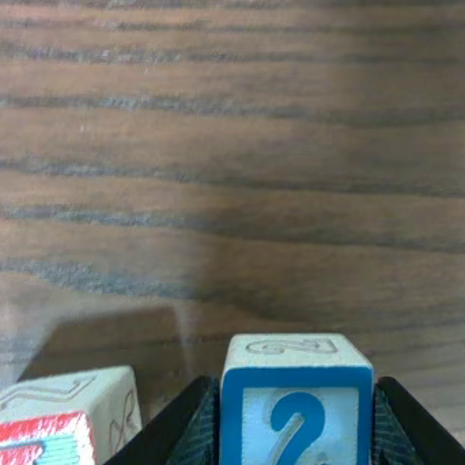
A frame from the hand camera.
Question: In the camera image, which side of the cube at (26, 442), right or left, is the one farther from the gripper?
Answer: Left

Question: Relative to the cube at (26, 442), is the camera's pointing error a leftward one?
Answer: No

